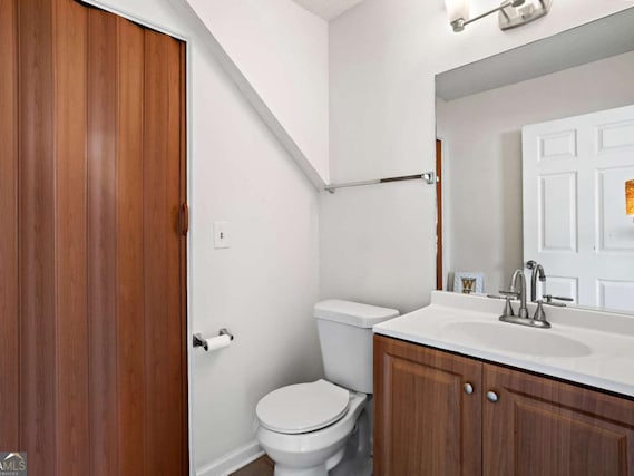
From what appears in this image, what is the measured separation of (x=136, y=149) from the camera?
1.36 meters

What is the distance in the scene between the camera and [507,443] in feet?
3.18

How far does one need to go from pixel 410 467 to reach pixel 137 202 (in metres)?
1.43

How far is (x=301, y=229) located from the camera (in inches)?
80.0

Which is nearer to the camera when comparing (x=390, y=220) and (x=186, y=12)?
(x=186, y=12)

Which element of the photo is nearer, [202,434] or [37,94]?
[37,94]

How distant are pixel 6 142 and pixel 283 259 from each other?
1.26 m

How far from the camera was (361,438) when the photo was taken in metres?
1.69

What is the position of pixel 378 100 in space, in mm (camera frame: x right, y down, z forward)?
(327, -734, 1814)

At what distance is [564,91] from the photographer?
1.31m

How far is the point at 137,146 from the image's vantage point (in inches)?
53.8

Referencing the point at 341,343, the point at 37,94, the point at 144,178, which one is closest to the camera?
the point at 37,94

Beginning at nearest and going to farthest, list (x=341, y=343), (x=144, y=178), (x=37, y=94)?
1. (x=37, y=94)
2. (x=144, y=178)
3. (x=341, y=343)

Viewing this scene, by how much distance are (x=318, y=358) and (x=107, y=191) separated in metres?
1.49

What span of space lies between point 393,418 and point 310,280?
3.31ft

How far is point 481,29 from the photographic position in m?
1.45

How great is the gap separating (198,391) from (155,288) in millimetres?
531

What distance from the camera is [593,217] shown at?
1.25m

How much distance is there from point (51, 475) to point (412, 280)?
5.35 feet

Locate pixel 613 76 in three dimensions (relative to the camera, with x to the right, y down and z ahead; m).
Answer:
(1.05, -0.57, 1.21)

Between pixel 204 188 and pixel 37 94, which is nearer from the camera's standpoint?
pixel 37 94

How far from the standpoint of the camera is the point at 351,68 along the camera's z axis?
76.3 inches

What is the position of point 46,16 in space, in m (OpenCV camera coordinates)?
(-0.93, -0.76, 1.14)
